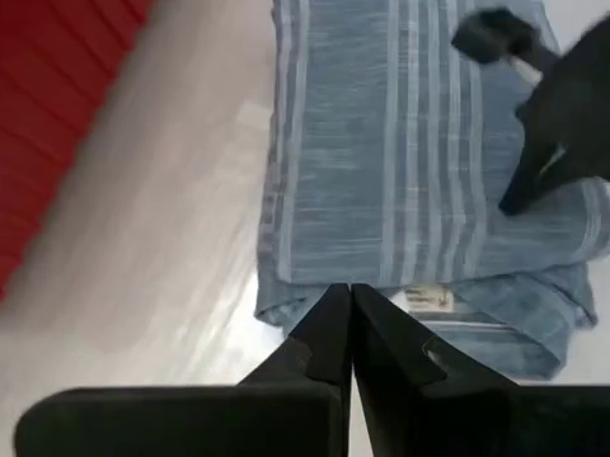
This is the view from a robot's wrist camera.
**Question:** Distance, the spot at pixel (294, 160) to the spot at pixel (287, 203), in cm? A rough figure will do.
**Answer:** 4 centimetres

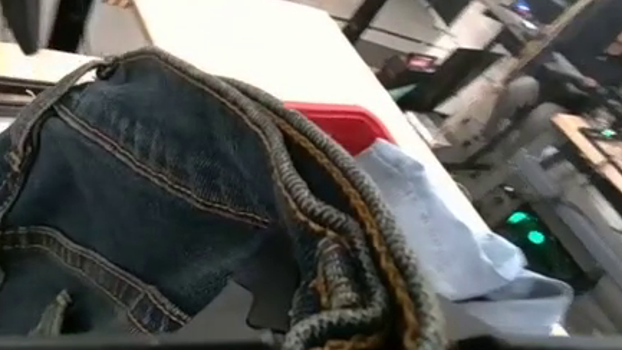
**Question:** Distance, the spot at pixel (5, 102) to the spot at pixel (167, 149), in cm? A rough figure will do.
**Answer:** 68 centimetres

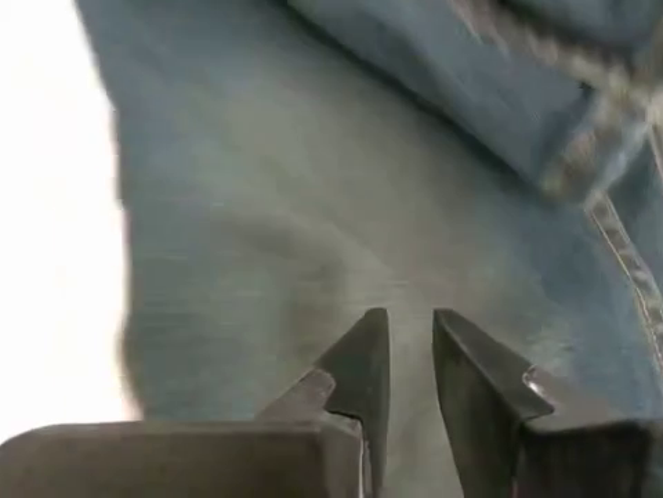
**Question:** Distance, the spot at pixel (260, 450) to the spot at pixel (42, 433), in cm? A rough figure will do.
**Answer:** 2 centimetres

